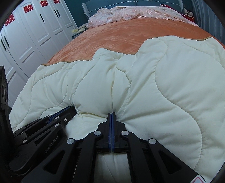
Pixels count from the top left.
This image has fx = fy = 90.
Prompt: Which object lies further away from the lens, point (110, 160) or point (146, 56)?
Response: Point (146, 56).

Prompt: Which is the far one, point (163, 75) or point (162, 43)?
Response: Point (162, 43).

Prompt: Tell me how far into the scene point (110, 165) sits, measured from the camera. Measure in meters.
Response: 0.060 m.

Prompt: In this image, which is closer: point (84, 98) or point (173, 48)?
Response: Point (173, 48).

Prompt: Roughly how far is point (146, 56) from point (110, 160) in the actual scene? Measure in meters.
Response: 0.127 m.

